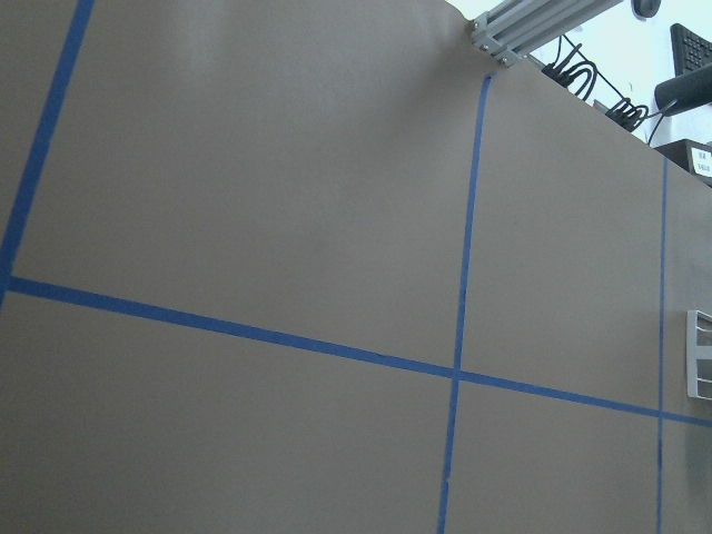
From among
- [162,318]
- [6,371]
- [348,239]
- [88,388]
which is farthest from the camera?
[348,239]

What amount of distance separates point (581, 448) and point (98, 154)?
0.60 meters

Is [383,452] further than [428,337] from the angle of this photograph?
No

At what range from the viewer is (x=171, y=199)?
1.297ft

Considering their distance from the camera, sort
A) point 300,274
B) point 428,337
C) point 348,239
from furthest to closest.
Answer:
1. point 428,337
2. point 348,239
3. point 300,274

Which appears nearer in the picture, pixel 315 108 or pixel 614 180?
pixel 315 108

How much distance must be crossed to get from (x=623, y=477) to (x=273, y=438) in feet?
1.63

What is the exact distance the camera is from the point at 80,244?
35.8 centimetres

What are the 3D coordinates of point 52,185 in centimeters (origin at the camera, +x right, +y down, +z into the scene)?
(-20.8, -5.8, 35.3)

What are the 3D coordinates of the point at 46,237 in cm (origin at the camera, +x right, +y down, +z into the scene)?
(-20.9, -2.2, 34.7)

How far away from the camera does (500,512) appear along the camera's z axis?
1.776 ft

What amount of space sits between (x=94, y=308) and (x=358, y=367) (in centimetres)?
22.3

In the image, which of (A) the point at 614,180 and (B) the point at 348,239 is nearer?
(B) the point at 348,239

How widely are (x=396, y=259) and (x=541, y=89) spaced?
1.092 feet

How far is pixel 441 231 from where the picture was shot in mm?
541

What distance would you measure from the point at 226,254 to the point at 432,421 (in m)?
0.26

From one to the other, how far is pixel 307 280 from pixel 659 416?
1.891 ft

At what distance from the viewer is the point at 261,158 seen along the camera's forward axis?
439mm

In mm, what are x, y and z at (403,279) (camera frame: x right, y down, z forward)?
(46, 10, 507)

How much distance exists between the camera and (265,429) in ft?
1.36

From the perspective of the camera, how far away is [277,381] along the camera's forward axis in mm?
425

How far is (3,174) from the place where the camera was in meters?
0.34

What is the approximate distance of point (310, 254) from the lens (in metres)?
0.46
